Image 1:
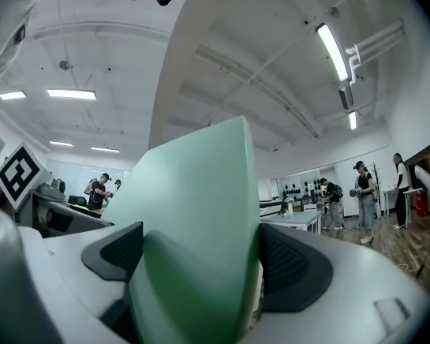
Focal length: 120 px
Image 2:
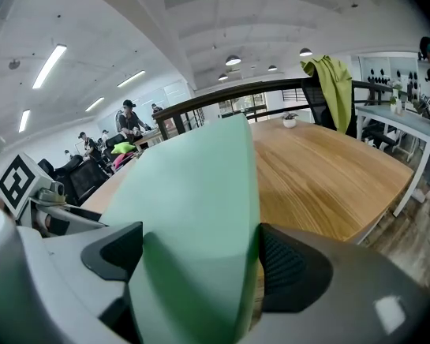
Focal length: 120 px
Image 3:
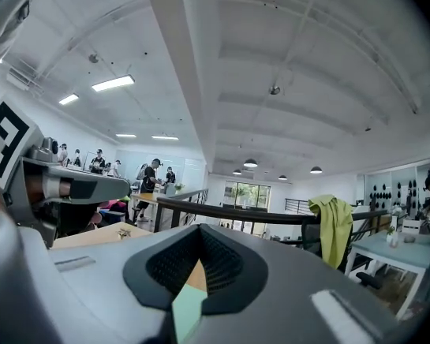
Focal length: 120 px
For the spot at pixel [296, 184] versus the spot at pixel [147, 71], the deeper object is the spot at pixel [296, 184].
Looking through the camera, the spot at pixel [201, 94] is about 1.19 meters away.
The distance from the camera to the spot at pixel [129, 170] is 4.69 meters.
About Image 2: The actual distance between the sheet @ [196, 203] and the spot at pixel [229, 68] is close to 7.25 meters.
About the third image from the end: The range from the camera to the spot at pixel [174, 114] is 3.27 meters.
